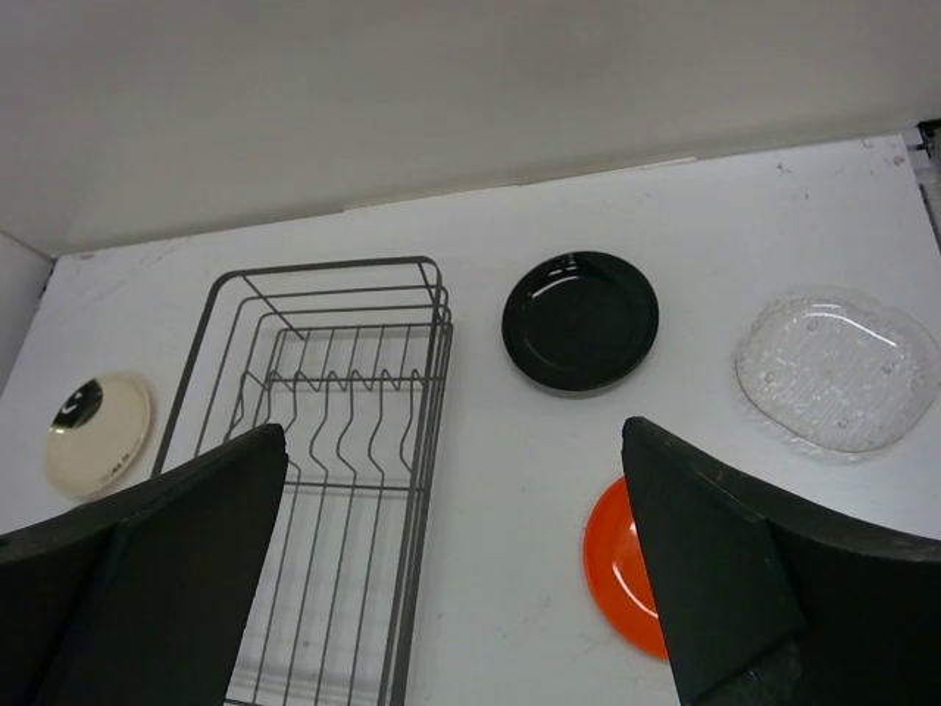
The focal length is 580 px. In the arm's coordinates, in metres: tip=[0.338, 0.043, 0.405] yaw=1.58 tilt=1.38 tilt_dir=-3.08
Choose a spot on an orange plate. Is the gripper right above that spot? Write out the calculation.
Orange plate: at (615, 569)
Where the gripper would land: (600, 595)
Offset right in the image ≈ 0.014 m
Offset up in the image ≈ 0.020 m
Image right, in the arm's axes = (cos(yaw), sin(yaw)) = (cos(1.58), sin(1.58)) = (-0.009, 1.000)
Image up, in the arm's axes = (-sin(yaw), cos(yaw)) = (-1.000, -0.009)
Move = offset right × image right + offset up × image up = 0.014 × (-0.009, 1.000) + 0.020 × (-1.000, -0.009) = (-0.020, 0.014) m
New position = tip + move = (0.338, 0.043) + (-0.020, 0.014) = (0.318, 0.057) m
Distance to move = √((-0.020)² + 0.014²) = 0.024 m
Lined up (within 0.02 m)? 0.024 ≥ 0.02, so no
